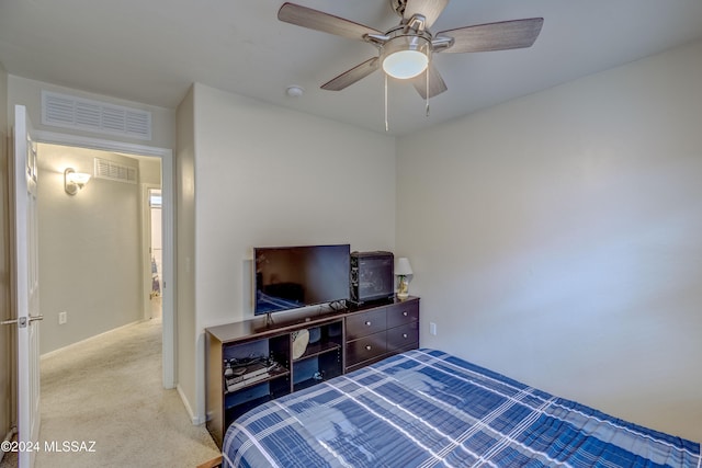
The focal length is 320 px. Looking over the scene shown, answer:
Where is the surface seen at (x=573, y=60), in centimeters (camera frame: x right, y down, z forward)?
(142, -111, 207)

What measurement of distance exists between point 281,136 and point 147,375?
2641mm

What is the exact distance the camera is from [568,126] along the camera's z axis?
238 cm

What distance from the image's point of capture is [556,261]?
2449mm

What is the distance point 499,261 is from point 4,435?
3.73 metres

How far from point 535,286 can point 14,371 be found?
153 inches

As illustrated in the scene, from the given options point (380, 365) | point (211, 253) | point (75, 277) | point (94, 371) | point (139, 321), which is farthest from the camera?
point (139, 321)

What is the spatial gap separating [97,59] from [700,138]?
12.1ft

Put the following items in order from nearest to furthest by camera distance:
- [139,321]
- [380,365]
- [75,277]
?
[380,365] < [75,277] < [139,321]

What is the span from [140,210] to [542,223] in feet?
17.3

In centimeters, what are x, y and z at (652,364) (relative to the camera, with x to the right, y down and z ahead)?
(189, 82, 203)

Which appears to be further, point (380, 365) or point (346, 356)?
point (346, 356)

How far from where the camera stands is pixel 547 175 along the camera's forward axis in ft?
8.19

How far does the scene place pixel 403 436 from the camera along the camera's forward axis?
4.50 ft

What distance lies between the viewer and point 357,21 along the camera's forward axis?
66.9 inches

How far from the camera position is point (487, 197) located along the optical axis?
2885 mm

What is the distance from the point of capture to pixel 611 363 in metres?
2.18

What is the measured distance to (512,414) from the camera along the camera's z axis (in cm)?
153

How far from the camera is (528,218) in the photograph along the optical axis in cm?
261

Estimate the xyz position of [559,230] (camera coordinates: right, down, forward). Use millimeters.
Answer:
(1568, -25, 2430)

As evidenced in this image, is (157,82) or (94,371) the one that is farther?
(94,371)

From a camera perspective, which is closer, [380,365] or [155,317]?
[380,365]

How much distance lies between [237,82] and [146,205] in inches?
142
